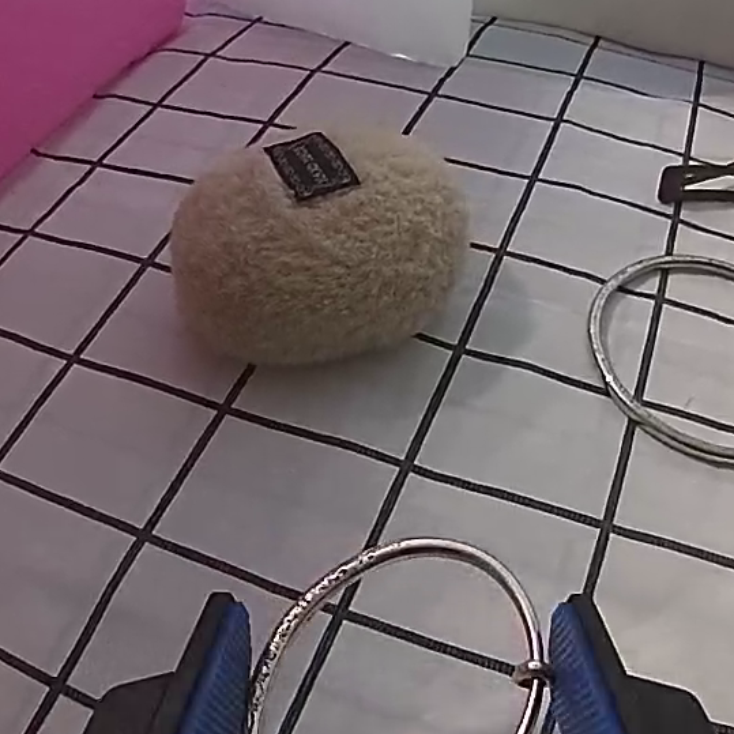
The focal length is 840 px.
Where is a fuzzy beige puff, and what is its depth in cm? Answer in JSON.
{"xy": [275, 277], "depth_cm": 18.3}
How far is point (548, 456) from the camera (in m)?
0.19
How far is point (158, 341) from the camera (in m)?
0.21
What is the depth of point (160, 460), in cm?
19.0
